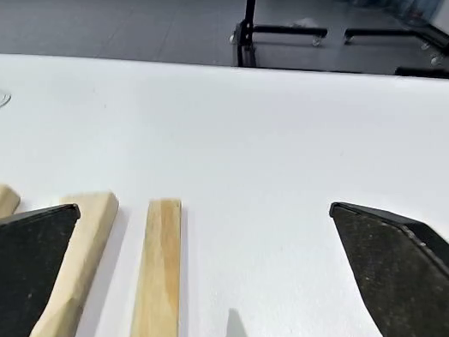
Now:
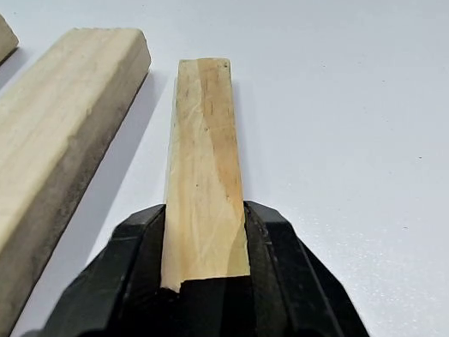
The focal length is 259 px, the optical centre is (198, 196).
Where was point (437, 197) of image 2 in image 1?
[291, 289]
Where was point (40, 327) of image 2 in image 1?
out of view
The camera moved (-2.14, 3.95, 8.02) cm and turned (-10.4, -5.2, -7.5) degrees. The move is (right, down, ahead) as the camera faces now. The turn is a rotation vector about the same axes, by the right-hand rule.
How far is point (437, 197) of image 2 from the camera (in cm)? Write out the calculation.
Same point in image 1: (291, 289)
Lens distortion: small
Without the rotation = (291, 289) rotated by (10.4, 5.2, 7.5) degrees = (303, 253)
Disparity in x = 303 - 437 = -134 px
Pixels from centre = 303 - 198 = 105 px
Depth = (focal length * move right - pixels from centre * move ahead) / disparity = (259 * (-2.14) - 105 * 8.02) / (-134) = (-554.26 - 842.1) / (-134) = -1396.36 / (-134) = 10.4 cm
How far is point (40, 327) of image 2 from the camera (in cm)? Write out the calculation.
Same point in image 1: out of view, so can't triangulate
Depth by eye: about 7.7 cm
